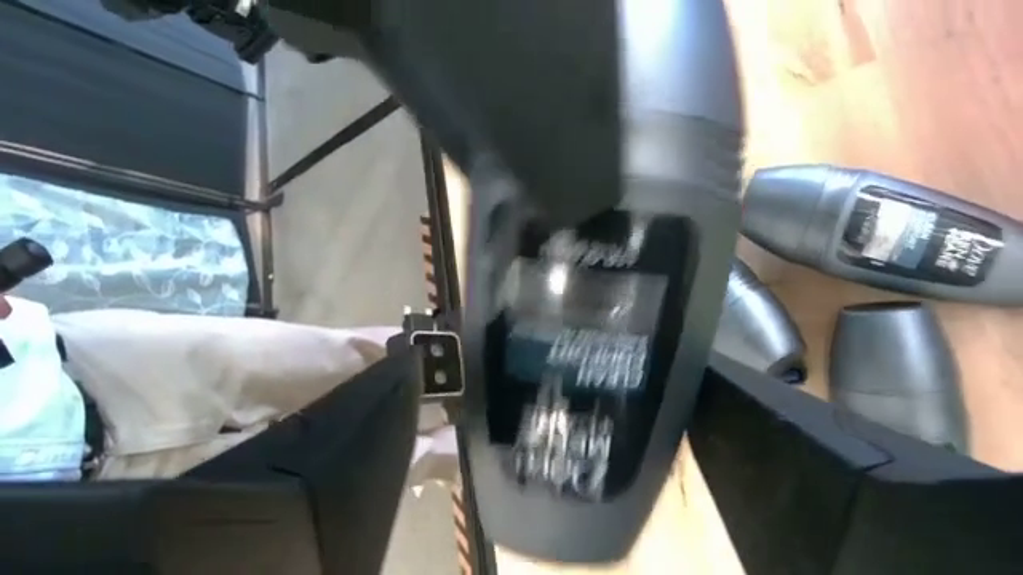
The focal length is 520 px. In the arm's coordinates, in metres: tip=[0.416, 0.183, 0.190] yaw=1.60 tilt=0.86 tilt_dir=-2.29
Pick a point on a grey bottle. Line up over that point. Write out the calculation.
Grey bottle: at (878, 224)
Going straight down, the gripper lands at: (558, 374)
Offset right in the image ≈ 0.049 m
Offset up in the image ≈ 0.060 m
Image right, in the arm's axes = (cos(yaw), sin(yaw)) = (cos(1.60), sin(1.60)) = (-0.029, 1.000)
Image up, in the arm's axes = (-sin(yaw), cos(yaw)) = (-1.000, -0.029)
Move = offset right × image right + offset up × image up = 0.049 × (-0.029, 1.000) + 0.060 × (-1.000, -0.029) = (-0.061, 0.047) m
New position = tip + move = (0.416, 0.183) + (-0.061, 0.047) = (0.355, 0.230) m
Length of the move = √((-0.061)² + 0.047²) = 0.077 m
Lined up before moving (within 0.02 m)? 0.077 ≥ 0.02, so no
